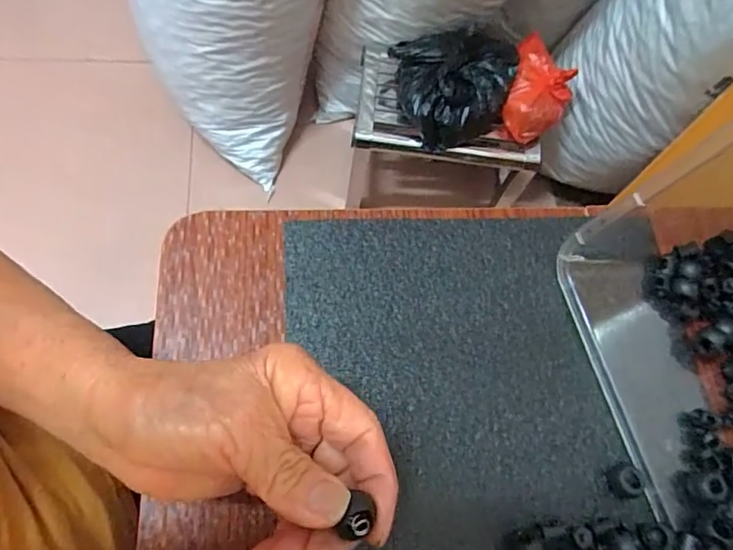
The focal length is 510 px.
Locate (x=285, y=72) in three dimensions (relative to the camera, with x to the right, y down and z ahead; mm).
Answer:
(-133, -331, 837)

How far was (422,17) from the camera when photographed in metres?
0.781

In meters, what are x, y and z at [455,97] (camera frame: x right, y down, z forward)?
(0.124, -0.248, 0.713)

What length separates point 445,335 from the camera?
30.3 centimetres

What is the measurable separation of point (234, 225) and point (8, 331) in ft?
0.443

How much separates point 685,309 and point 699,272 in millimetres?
25

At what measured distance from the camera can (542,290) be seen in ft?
1.068

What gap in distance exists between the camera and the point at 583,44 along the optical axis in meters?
0.788

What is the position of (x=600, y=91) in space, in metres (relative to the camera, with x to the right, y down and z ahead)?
(0.338, -0.267, 0.741)

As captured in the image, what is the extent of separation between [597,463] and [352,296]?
167 millimetres

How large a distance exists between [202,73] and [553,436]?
74.0 centimetres

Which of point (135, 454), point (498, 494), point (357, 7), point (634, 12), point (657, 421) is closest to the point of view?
point (135, 454)

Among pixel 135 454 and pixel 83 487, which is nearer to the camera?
pixel 135 454

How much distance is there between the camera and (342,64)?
3.044 feet

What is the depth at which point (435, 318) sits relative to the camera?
12.07 inches

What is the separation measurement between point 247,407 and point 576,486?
0.629 ft

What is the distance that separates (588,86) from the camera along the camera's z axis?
2.512 feet

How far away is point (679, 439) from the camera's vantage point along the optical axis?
300mm

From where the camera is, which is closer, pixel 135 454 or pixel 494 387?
pixel 135 454

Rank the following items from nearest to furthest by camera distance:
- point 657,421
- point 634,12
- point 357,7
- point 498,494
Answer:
point 498,494 → point 657,421 → point 634,12 → point 357,7

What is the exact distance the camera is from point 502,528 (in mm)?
265

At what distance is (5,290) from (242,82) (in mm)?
645
